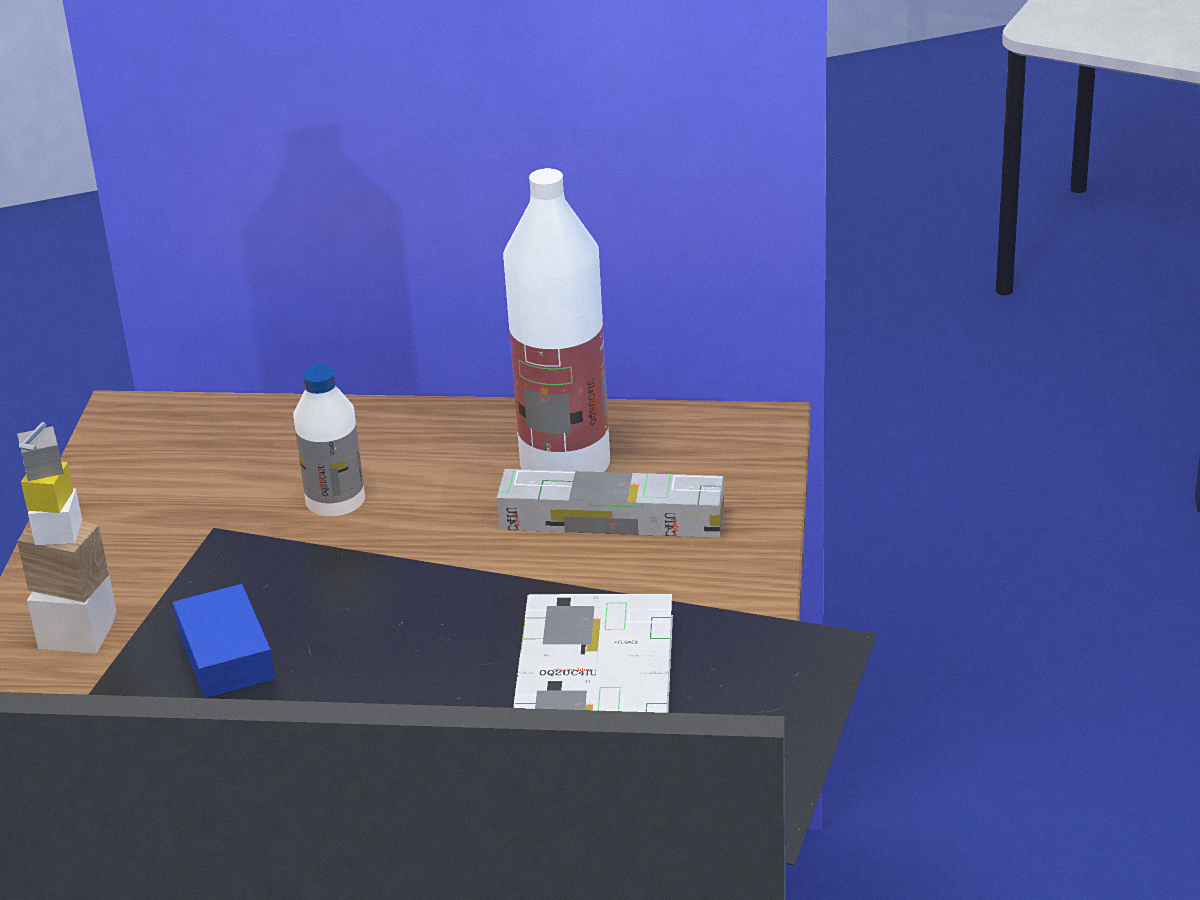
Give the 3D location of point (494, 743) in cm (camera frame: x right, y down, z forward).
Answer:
(-6.6, 18.4, 151.6)

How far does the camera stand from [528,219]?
218.4 centimetres

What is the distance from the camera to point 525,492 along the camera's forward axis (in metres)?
2.240

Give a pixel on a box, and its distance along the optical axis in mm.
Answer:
(611,503), 2224 mm

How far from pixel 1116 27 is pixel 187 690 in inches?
85.13

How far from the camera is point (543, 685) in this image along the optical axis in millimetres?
2028

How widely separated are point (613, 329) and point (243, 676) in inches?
26.19

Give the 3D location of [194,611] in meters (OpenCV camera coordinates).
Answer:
(-0.356, 0.142, 2.119)

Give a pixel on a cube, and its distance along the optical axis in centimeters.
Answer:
(57,524), 207.0 centimeters

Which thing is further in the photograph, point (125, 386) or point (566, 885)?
point (125, 386)

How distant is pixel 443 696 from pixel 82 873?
0.495m

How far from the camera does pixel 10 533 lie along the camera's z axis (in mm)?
3530

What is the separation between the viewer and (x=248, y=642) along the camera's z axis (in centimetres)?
207.9

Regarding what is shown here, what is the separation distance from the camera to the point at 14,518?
3561mm

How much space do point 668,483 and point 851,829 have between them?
0.851 meters

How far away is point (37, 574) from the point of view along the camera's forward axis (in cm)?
210.6

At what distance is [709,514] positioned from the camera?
7.273 ft

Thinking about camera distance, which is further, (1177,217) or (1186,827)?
(1177,217)

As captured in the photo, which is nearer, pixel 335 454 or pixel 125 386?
pixel 335 454
